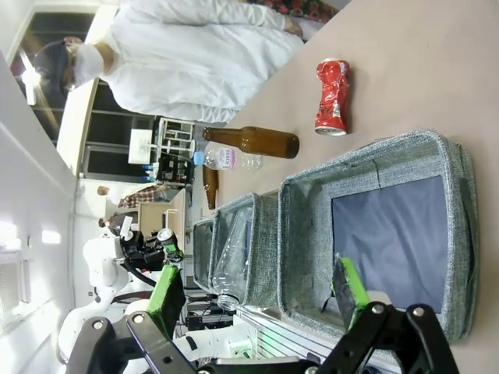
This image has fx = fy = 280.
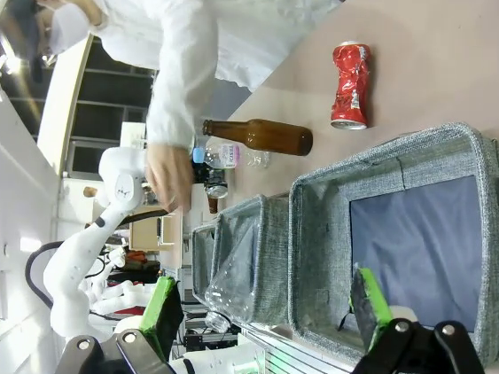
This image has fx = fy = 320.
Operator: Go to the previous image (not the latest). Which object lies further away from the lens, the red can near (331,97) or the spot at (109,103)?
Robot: The spot at (109,103)
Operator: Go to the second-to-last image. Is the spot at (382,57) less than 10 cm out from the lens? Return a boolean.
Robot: False
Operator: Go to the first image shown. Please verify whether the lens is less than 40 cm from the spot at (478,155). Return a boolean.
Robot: True
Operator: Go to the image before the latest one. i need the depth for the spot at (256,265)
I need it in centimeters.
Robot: 48.8 cm
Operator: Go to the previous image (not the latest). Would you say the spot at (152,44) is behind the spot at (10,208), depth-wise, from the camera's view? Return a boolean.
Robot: False
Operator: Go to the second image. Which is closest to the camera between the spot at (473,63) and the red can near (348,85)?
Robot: The spot at (473,63)
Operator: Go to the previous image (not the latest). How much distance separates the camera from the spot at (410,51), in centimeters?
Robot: 30.8 cm
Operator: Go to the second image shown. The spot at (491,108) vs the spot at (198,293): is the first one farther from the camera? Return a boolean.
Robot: False
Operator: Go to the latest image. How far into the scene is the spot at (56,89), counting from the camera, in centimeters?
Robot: 455.4 cm
